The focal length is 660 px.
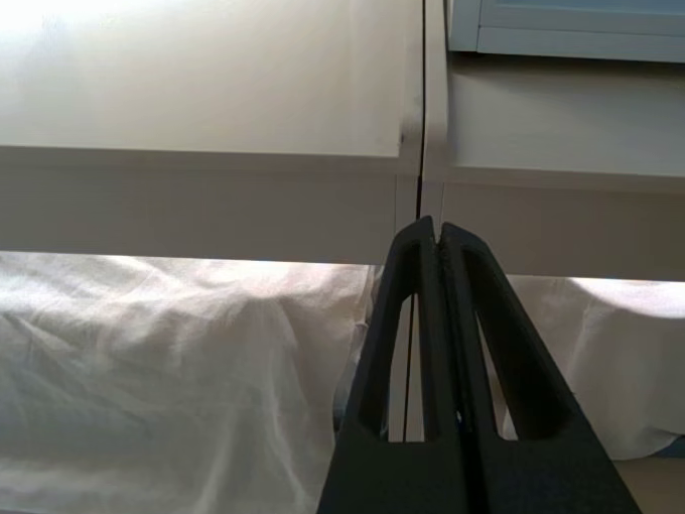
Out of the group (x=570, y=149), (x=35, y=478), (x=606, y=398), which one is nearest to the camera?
(x=570, y=149)

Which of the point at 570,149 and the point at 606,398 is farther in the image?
the point at 606,398

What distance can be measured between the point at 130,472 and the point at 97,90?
19.21 inches

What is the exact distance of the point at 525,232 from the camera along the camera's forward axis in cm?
46.6

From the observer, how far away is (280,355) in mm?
739

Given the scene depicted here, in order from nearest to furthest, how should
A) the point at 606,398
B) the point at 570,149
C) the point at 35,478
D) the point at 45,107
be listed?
the point at 570,149
the point at 45,107
the point at 606,398
the point at 35,478

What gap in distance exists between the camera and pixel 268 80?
518mm

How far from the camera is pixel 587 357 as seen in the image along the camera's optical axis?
2.342 feet

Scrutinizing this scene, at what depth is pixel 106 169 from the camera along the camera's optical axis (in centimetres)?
46.1

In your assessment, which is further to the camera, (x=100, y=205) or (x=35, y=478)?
(x=35, y=478)

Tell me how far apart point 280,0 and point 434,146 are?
0.303 metres

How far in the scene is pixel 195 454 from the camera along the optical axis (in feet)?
2.585

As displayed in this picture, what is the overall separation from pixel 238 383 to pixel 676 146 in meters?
0.519

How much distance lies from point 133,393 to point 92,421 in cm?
7.0

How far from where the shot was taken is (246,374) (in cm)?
75.3

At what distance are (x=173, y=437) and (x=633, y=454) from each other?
0.554 metres

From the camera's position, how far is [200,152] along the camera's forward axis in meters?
0.445

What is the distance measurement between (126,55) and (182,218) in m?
0.166

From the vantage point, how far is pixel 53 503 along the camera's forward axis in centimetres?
80.5

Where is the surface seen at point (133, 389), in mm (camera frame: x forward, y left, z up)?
(777, 241, -154)

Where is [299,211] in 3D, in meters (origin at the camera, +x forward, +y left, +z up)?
(0.473, 0.030, 0.032)

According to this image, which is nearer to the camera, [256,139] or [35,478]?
[256,139]

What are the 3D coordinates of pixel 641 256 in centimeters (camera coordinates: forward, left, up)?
(46.9, -21.8, 0.0)
